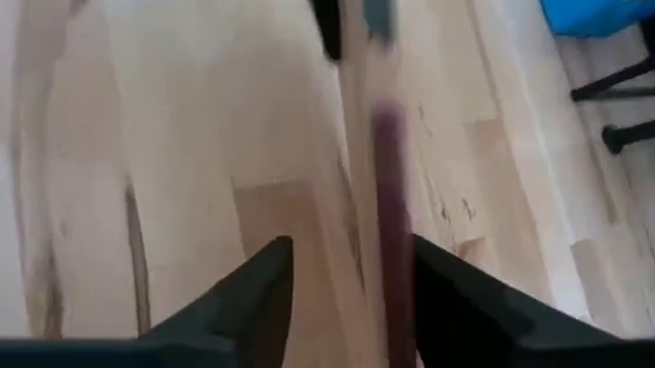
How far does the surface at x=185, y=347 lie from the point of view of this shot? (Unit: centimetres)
3.5 cm

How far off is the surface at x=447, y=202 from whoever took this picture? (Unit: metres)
0.268 m

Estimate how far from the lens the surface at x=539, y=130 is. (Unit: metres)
0.340 m

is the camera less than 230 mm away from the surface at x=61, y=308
yes

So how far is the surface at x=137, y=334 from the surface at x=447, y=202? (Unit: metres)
0.195 m

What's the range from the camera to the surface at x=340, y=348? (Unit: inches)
8.2 in

